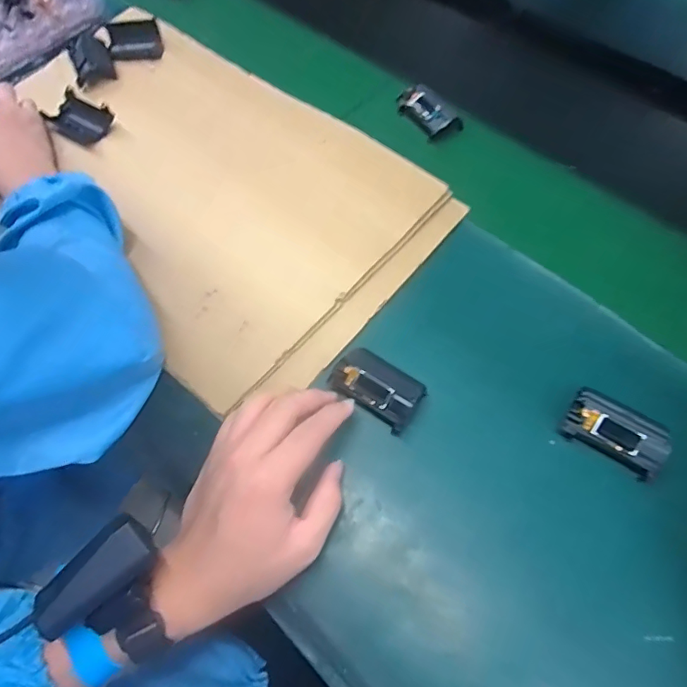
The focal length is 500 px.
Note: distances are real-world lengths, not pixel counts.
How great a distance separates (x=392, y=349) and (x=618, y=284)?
463 mm

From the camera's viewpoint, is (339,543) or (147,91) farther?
(147,91)

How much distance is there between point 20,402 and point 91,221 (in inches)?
7.99

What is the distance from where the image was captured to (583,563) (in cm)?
36.6

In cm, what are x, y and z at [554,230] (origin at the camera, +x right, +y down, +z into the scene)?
(32.5, -17.4, 76.8)

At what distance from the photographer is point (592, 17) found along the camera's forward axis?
1055 millimetres

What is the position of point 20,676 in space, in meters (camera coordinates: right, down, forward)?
(-0.192, 0.198, 0.296)

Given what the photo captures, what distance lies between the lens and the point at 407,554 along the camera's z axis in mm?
358

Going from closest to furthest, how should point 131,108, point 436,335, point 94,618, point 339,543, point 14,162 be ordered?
point 94,618 < point 339,543 < point 436,335 < point 14,162 < point 131,108

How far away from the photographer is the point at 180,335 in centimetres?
43.2

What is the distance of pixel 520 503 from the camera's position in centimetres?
38.4

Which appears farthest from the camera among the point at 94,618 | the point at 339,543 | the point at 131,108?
the point at 131,108

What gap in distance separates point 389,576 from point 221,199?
383 mm

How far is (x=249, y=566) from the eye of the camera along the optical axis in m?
0.322

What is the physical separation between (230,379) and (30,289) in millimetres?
156

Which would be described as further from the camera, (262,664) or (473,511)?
(262,664)

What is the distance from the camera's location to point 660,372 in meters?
0.387

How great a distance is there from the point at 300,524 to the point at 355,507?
54 millimetres

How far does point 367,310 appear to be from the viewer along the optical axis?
0.439 m

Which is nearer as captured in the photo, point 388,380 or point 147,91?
point 388,380

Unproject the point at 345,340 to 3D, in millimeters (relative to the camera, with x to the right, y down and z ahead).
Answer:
(2, -3, 429)

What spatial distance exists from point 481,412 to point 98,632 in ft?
0.997

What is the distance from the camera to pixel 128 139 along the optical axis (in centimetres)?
55.2
